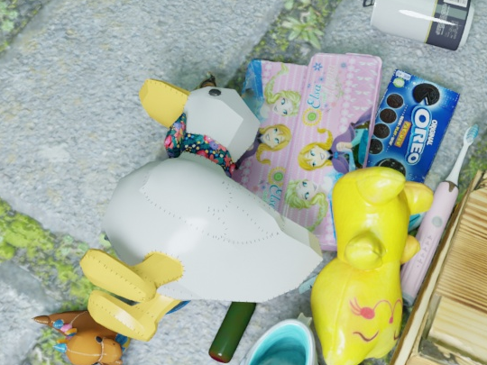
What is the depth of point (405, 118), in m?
0.923
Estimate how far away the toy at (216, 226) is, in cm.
77.7
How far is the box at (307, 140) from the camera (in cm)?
89.9
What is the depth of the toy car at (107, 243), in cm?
84.1
